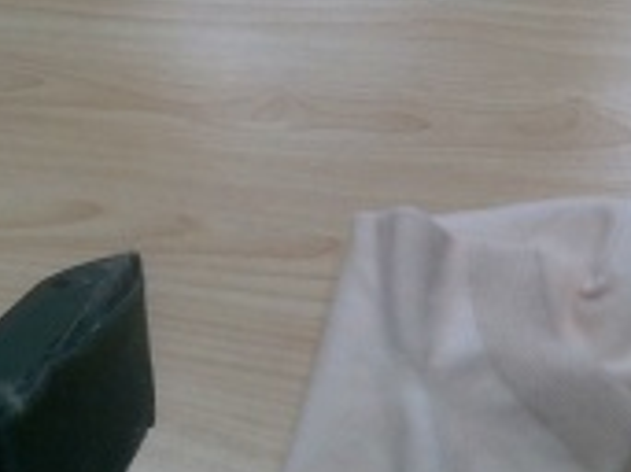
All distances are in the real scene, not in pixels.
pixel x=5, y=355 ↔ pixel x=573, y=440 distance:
14.1 cm
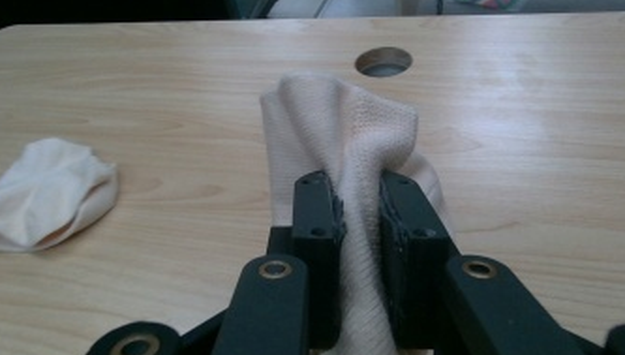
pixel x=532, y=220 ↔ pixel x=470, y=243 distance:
3.7 cm
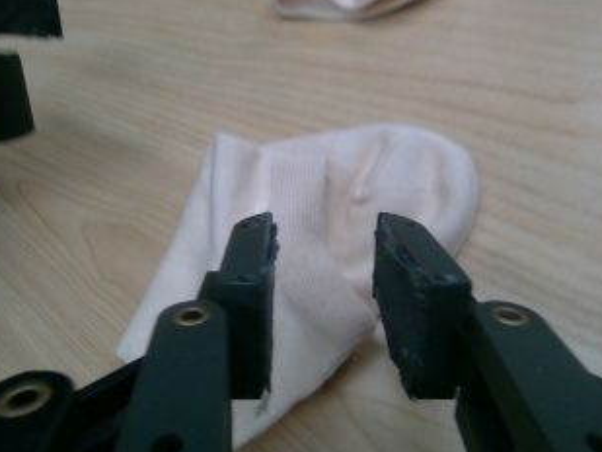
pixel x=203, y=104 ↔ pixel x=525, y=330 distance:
17.5 cm
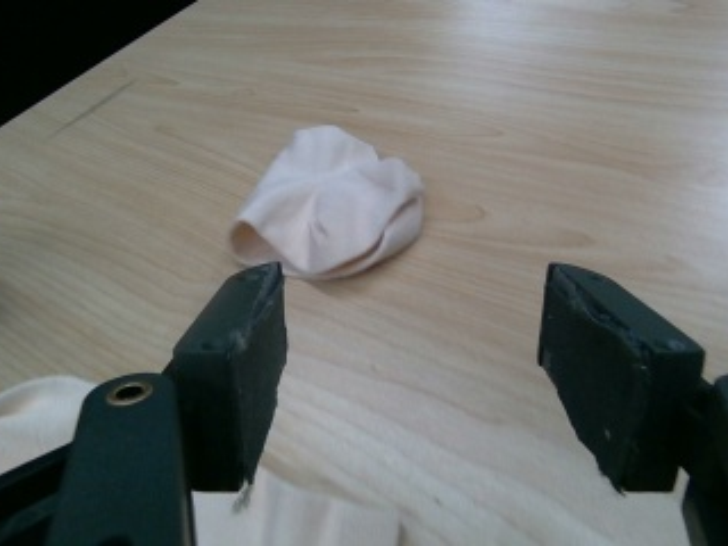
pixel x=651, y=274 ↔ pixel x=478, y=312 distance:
7.1 cm
